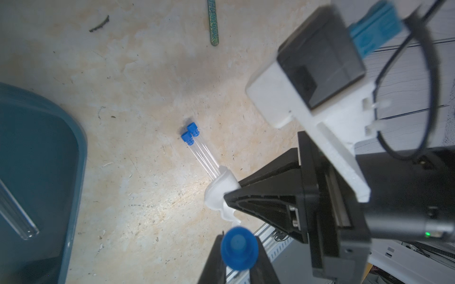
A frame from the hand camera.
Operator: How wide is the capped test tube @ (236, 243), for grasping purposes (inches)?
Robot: Approximately 0.7 inches.
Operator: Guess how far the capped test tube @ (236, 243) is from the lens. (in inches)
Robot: Approximately 2.9 inches.
